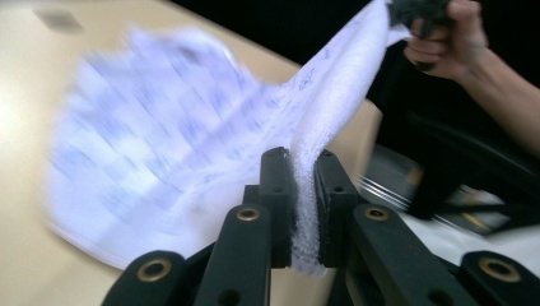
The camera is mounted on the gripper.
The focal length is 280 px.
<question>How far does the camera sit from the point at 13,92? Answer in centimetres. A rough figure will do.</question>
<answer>Around 31 cm</answer>
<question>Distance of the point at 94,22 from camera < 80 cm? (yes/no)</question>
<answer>Yes</answer>
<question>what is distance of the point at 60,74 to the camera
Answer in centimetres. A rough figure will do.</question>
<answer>Around 35 cm</answer>
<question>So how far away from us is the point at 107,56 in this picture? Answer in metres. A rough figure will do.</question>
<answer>Around 0.41 m</answer>
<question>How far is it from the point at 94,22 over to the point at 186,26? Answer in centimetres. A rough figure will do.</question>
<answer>Around 17 cm</answer>
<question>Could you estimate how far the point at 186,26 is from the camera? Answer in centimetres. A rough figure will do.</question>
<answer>Around 58 cm</answer>
